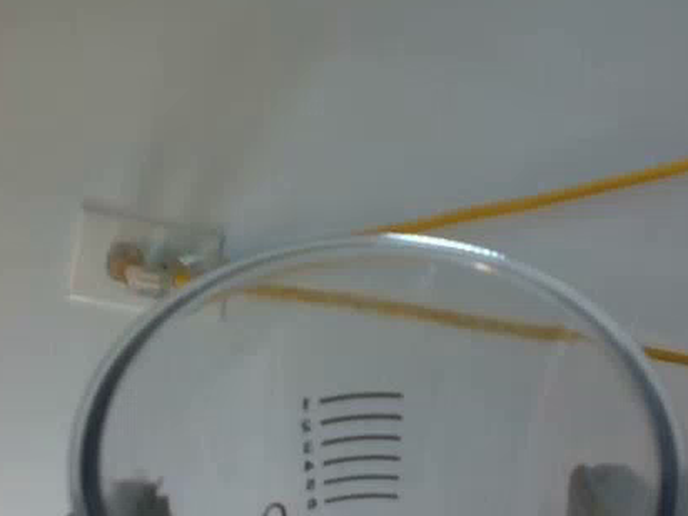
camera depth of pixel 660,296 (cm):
93.2
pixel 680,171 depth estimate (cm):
91.6
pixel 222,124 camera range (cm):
81.9
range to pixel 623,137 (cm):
91.2
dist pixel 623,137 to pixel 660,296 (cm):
14.9
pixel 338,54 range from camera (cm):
84.0
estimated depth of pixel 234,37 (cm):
81.6
